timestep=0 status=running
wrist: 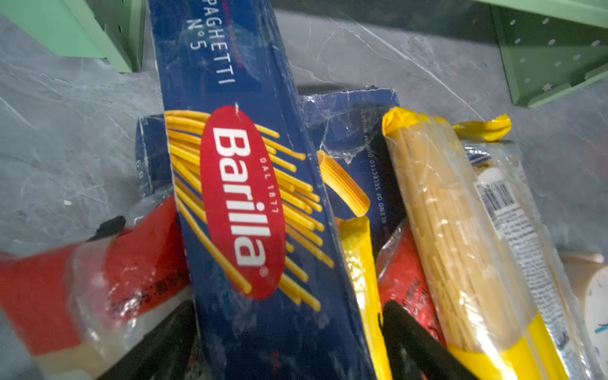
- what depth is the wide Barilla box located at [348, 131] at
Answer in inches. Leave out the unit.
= 6.8
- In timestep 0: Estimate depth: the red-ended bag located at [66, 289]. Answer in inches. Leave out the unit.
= 3.7
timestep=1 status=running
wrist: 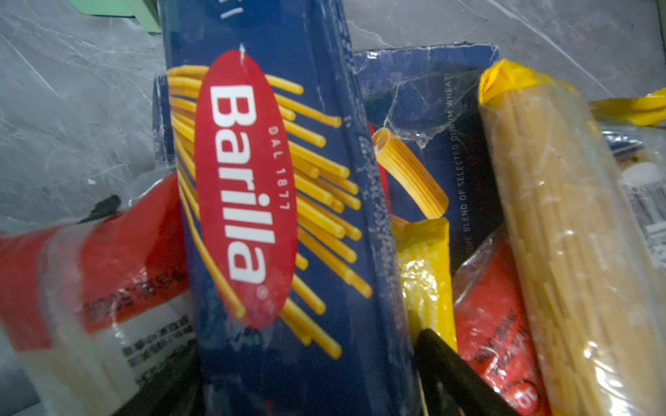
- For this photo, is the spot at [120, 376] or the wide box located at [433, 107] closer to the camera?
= spot at [120, 376]
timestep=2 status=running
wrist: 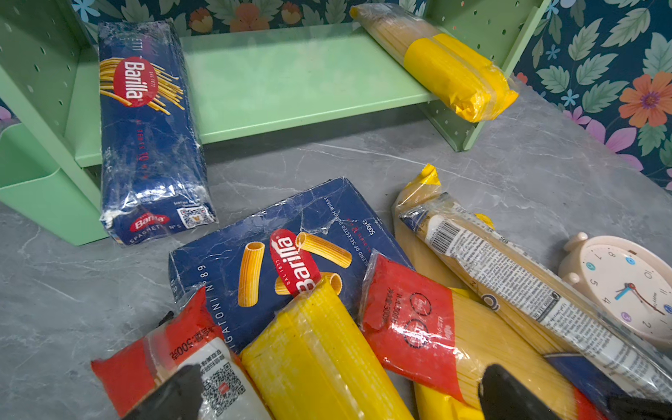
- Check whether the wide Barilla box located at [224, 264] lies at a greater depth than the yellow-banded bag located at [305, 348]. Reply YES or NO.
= YES.
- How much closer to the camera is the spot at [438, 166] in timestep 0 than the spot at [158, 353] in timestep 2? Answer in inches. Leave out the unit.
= 2.5
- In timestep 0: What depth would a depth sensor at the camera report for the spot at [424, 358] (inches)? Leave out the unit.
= 2.6
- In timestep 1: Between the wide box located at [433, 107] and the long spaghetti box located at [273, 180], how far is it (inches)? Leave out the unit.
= 4.6
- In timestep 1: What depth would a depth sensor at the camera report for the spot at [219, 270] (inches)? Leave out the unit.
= 2.6
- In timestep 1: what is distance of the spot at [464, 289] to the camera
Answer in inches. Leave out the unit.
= 4.4
